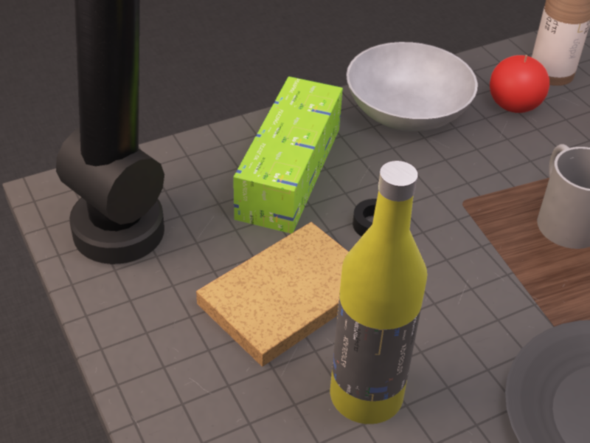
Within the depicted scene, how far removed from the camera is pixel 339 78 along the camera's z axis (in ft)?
8.150

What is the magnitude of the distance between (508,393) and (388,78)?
553 millimetres

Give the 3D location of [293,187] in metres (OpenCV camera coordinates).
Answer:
(-0.001, -0.040, 1.060)

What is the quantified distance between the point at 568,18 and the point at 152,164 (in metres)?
0.635

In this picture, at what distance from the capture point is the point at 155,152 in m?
1.207

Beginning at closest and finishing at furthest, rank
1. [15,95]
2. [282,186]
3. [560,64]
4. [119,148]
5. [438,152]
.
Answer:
[119,148], [282,186], [438,152], [560,64], [15,95]

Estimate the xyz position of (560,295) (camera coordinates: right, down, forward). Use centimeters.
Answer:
(30.4, 8.5, 104.7)

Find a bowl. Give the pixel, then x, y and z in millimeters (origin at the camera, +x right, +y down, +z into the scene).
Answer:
(411, 86), at (168, -196, 1319)

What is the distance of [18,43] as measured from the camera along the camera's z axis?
255.8cm

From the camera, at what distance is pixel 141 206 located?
103.0 centimetres

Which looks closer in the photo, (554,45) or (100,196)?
(100,196)

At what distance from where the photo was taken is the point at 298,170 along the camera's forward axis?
108.2 centimetres

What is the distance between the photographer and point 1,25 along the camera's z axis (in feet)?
8.595

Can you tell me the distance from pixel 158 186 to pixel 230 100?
1395mm

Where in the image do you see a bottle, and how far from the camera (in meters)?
(379, 306), 0.791 meters

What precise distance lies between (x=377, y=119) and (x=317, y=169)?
120 millimetres

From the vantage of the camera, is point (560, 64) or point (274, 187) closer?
point (274, 187)

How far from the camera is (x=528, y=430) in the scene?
89.9 centimetres

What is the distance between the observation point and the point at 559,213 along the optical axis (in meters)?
1.079
